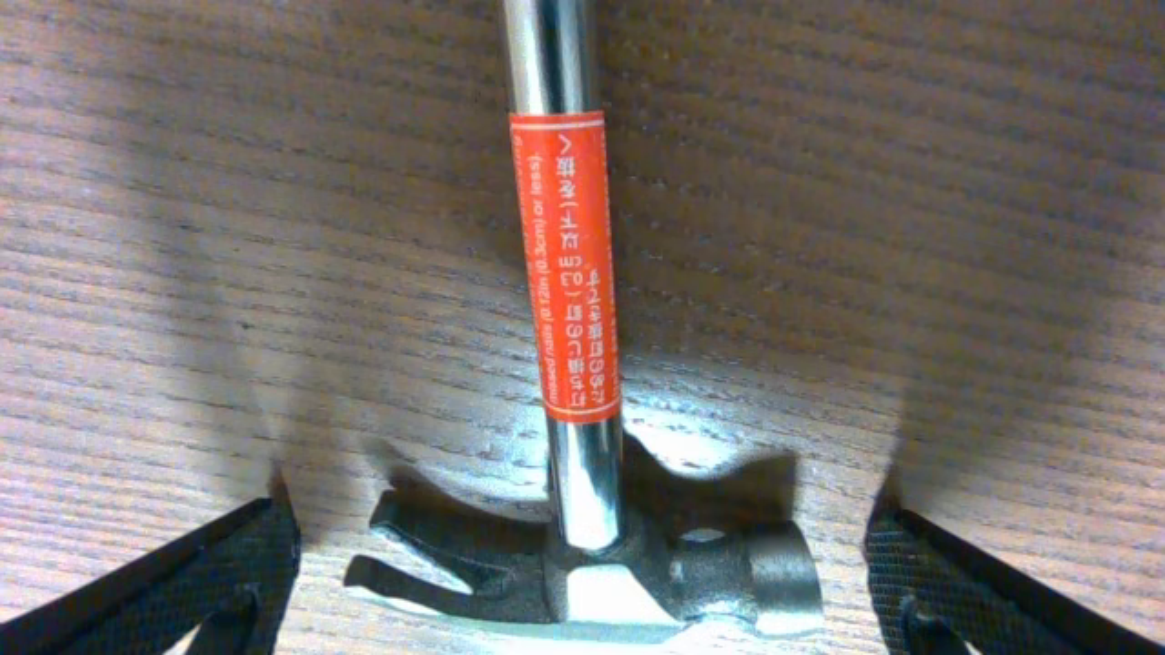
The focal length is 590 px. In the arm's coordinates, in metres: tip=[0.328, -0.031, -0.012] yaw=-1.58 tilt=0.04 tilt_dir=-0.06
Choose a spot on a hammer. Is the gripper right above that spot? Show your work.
Hammer: pixel (596, 579)
Where the gripper would land: (581, 537)
Offset right in the image ~ 0.002 m
Offset up in the image ~ 0.006 m, after correcting for the viewing angle (in raw pixels, the point is below the landing spot)
Image right, in the arm's axes = (cos(yaw), sin(yaw)) = (cos(-1.58), sin(-1.58)) = (-0.009, -1.000)
Image up, in the arm's axes = (-sin(yaw), cos(yaw)) = (1.000, -0.009)
Move = offset right * image right + offset up * image up = 0.002 * (-0.009, -1.000) + 0.006 * (1.000, -0.009) = (0.006, -0.002) m
Target = tip + move = (0.328, -0.031) + (0.006, -0.002) = (0.334, -0.033) m
Distance to move = sqrt(0.006**2 + (-0.002)**2) = 0.006 m
Lined up (within 0.02 m)? 0.006 < 0.02, so yes
